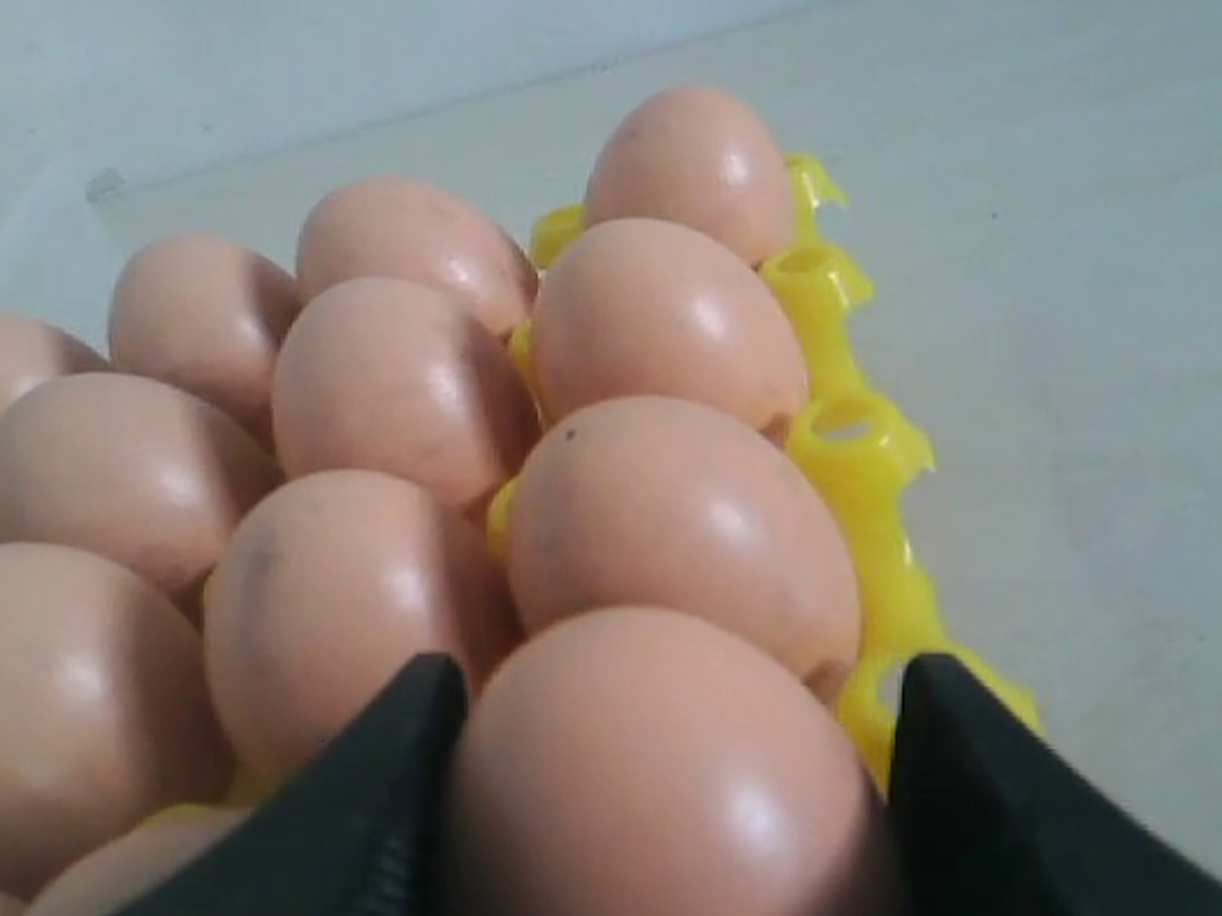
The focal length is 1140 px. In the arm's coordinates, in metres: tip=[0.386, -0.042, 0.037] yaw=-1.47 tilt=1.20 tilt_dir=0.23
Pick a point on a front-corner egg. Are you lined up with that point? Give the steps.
Front-corner egg: at (675, 833)
Going straight down, the gripper lands at: (687, 736)
Error right in the image ≈ 0.006 m
Error up in the image ≈ -0.024 m
Image right, in the arm's axes = (cos(yaw), sin(yaw)) = (cos(-1.47), sin(-1.47)) = (0.101, -0.995)
Image up, in the arm's axes = (-sin(yaw), cos(yaw)) = (0.995, 0.101)
Move = error right × image right + error up × image up = 0.006 × (0.101, -0.995) + (-0.024) × (0.995, 0.101) = (-0.023, -0.008) m
Goal = tip + move = (0.386, -0.042) + (-0.023, -0.008) = (0.363, -0.050) m
Length of the move = √((-0.023)² + (-0.008)²) = 0.024 m
Lined up (within 0.02 m)? 0.024 ≥ 0.02, so no
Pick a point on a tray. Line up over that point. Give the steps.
Tray: at (847, 423)
Going straight down, the gripper lands at: (687, 736)
Error right in the image ≈ 0.020 m
Error up in the image ≈ 0.050 m
Image right, in the arm's axes = (cos(yaw), sin(yaw)) = (cos(-1.47), sin(-1.47)) = (0.101, -0.995)
Image up, in the arm's axes = (-sin(yaw), cos(yaw)) = (0.995, 0.101)
Move = error right × image right + error up × image up = 0.020 × (0.101, -0.995) + 0.050 × (0.995, 0.101) = (0.052, -0.015) m
Goal = tip + move = (0.386, -0.042) + (0.052, -0.015) = (0.438, -0.057) m
Length of the move = √(0.052² + (-0.015)²) = 0.054 m
Already lined up (within 0.02 m)? 0.054 ≥ 0.02, so no
